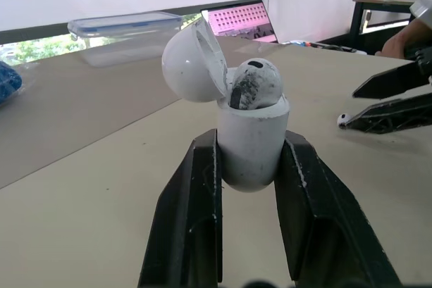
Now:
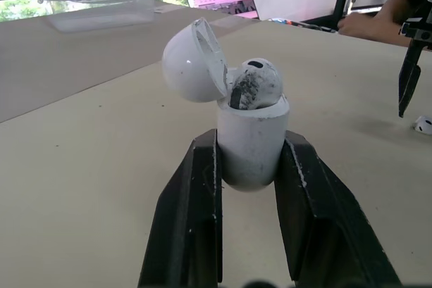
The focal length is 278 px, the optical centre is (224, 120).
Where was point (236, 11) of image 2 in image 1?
[255, 36]
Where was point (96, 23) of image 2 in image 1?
[126, 56]
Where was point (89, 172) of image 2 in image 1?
[144, 216]
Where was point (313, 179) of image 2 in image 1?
on the gripper
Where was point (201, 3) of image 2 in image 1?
[221, 30]
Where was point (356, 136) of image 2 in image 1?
[416, 166]
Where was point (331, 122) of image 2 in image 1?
[385, 152]
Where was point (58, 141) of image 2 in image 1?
[108, 182]
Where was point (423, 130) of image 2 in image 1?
out of view
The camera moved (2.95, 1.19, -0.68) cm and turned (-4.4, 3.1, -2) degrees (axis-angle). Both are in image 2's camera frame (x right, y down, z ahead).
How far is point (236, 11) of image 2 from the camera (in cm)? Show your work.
Match in image 1: (255, 36)
Lens distortion: small
Without the rotation = (255, 36) rotated by (4.4, -3.1, 2) degrees = (244, 13)
Disparity in x = 244 − 236 = 8 px, too small to triangulate
Depth ≈ 109.0 cm
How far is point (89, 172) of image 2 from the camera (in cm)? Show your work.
Match in image 1: (144, 216)
Lens distortion: small
Without the rotation = (144, 216) rotated by (4.4, -3.1, 2) degrees = (127, 191)
Disparity in x = 127 − 89 = 38 px
Pixels from centre = 127 − 224 = -97 px
Depth = (focal length × move right − pixels from centre × move ahead) / disparity = (278 × 2.95 − (-97) × (-0.68)) / 38 = (820.1 − 65.96) / 38 = 754.14 / 38 = 19.8 cm
